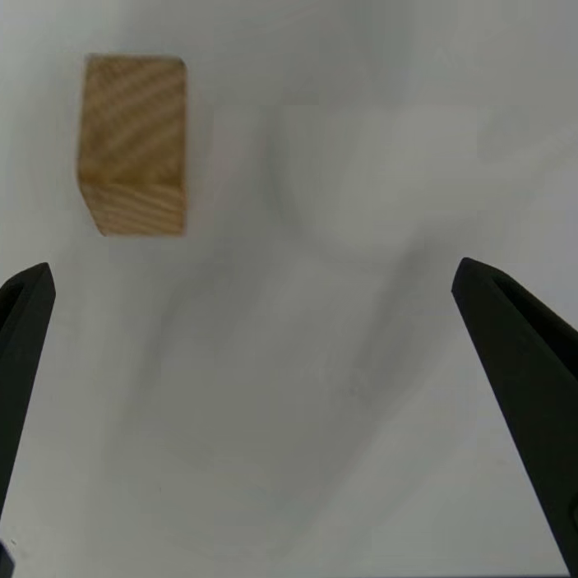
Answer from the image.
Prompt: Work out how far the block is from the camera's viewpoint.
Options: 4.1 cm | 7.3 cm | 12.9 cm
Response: 12.9 cm

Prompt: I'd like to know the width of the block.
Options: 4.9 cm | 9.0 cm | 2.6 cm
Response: 2.6 cm

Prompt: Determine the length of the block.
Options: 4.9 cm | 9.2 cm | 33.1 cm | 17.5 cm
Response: 4.9 cm

